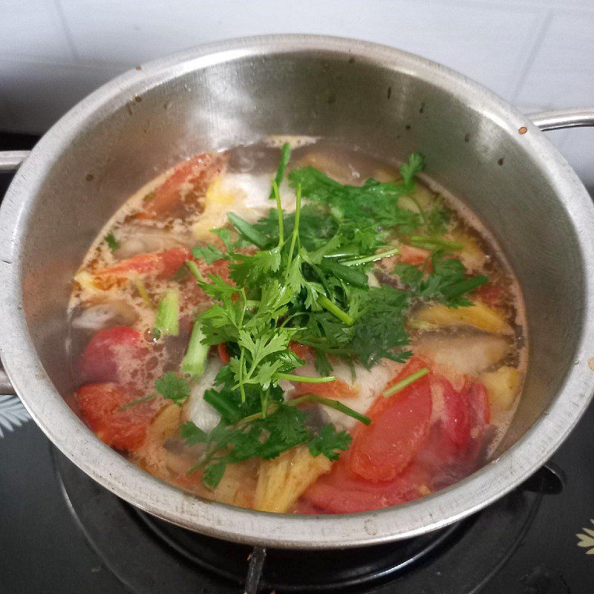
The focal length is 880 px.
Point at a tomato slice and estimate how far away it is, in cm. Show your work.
Position in the image: (393, 429)
Edge pixels: (364, 478), (422, 364)
Apparent span = √((422 − 364)² + (478 − 364)²) = 128 px
True span ≈ 5.1 cm
Depth = focal length × true span ÷ apparent span = 880 × 5.1 ÷ 128 = 35.1 cm
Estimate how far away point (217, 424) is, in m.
0.354
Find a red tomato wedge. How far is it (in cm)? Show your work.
Position in the image: (361, 491)
Edge pixels: (301, 500), (428, 480)
Apparent span = √((428 − 301)² + (500 − 480)²) = 129 px
True span ≈ 4.9 cm
Depth = focal length × true span ÷ apparent span = 880 × 4.9 ÷ 129 = 33.4 cm
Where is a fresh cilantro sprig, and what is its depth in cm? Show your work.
Position in the image: (439, 281)
Edge pixels: (394, 272), (487, 281)
Apparent span = √((487 − 394)² + (281 − 272)²) = 93 px
True span ≈ 4.2 cm
Depth = focal length × true span ÷ apparent span = 880 × 4.2 ÷ 93 = 39.7 cm
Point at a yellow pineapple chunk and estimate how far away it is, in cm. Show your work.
Position in the image: (463, 318)
Edge pixels: (414, 314), (511, 327)
Apparent span = √((511 − 414)² + (327 − 314)²) = 98 px
True span ≈ 4.4 cm
Depth = focal length × true span ÷ apparent span = 880 × 4.4 ÷ 98 = 39.5 cm
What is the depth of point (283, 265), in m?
0.359
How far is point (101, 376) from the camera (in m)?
0.379
